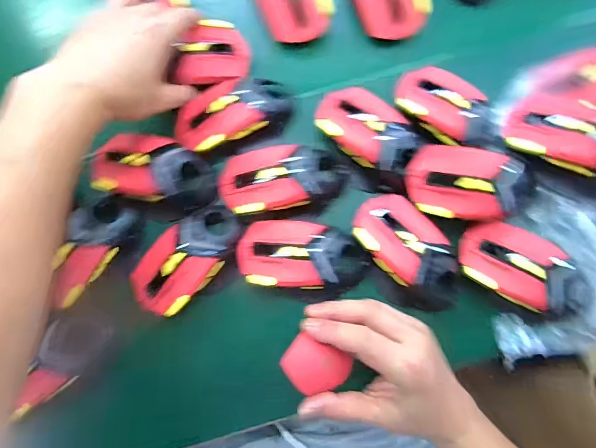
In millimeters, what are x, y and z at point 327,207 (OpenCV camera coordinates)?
(30, -17, 368)

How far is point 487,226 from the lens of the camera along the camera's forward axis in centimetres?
34.2

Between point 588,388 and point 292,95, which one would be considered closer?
point 292,95

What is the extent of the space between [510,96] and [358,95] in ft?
0.507

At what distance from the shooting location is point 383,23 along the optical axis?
1.292 feet

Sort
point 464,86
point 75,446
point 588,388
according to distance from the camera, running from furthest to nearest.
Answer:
point 588,388 > point 464,86 > point 75,446

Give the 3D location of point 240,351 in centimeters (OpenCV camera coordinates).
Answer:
(-6.0, 13.5, 39.0)

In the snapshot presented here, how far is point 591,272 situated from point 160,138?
16.62 inches

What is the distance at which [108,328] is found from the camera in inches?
13.81

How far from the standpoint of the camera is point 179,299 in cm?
32.9

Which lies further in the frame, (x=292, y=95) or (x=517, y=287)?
(x=292, y=95)

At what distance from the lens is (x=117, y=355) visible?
0.351 m

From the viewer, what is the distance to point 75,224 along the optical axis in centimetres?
33.8

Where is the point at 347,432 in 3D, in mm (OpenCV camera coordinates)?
(56, 233, 413)

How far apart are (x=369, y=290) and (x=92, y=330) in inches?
10.42

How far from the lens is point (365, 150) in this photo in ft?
1.130

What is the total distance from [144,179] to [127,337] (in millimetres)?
154

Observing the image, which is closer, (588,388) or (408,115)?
(408,115)

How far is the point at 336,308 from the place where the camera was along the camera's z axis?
29.7 cm

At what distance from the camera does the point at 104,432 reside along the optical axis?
333 millimetres

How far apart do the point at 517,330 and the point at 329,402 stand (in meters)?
0.187

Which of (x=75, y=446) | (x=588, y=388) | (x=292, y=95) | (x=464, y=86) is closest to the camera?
(x=75, y=446)

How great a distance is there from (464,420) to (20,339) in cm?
33.1
